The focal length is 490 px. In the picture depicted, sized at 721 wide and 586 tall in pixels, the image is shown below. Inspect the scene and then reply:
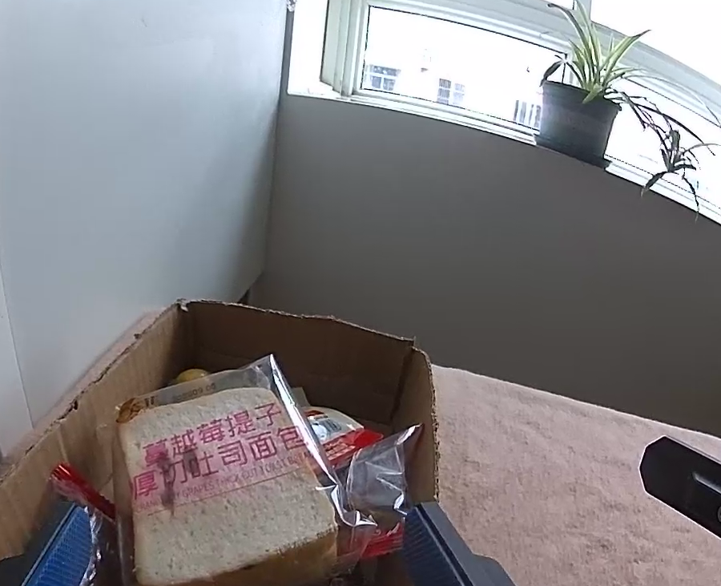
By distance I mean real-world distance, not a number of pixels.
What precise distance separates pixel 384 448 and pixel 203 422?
0.085 m

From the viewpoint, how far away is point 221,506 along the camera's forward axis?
17.1cm

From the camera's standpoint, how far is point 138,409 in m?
0.211

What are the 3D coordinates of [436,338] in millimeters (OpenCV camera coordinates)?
(139, 79, 890)

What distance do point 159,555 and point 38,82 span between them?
0.841 ft

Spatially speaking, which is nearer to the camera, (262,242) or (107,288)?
(107,288)

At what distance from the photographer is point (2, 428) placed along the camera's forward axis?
0.219 metres

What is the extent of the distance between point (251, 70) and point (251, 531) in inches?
23.29

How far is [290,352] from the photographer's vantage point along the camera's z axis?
12.73 inches

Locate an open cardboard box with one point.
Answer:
(416, 405)

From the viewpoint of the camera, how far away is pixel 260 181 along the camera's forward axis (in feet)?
2.438

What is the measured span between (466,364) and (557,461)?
570 millimetres

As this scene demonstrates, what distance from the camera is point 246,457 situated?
19.0cm

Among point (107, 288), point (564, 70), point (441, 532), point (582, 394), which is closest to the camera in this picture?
point (441, 532)

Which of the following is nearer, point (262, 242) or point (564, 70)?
point (564, 70)

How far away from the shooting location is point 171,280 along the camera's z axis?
478 mm

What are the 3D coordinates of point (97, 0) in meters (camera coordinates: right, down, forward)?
(-0.155, -0.204, 0.252)

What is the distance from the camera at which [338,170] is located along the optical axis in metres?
0.801
